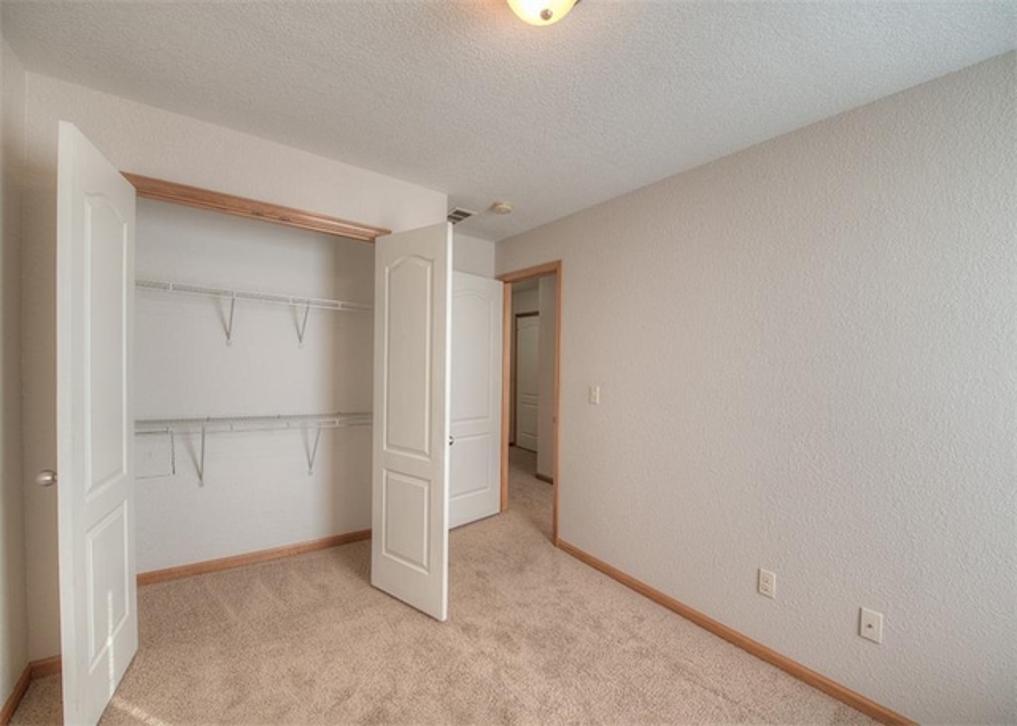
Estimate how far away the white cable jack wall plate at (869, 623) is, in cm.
164.4
